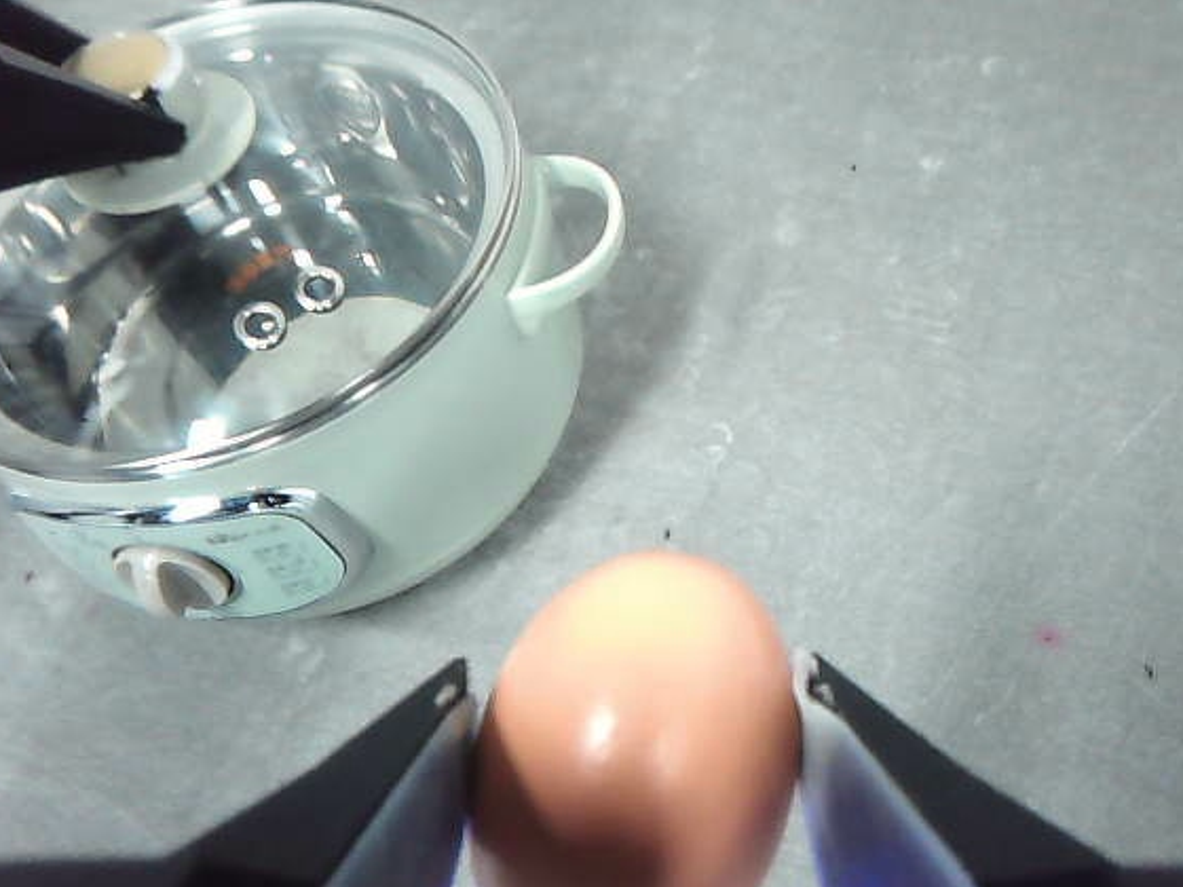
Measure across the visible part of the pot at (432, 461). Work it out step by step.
True size ≈ 24.7 cm
Edges: (76, 569), (472, 56)
Size in pixels = √((472 − 76)² + (569 − 56)²) = 648 px
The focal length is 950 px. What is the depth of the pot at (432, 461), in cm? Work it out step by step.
Depth = focal length × true size / size in pixels = 950 × 24.7 / 648 = 36.2 cm
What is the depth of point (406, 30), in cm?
39.3
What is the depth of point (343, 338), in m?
0.466
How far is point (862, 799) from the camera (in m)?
0.101
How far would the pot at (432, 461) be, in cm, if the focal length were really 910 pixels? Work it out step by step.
Depth = focal length × true size / size in pixels = 910 × 24.7 / 648 = 34.7 cm
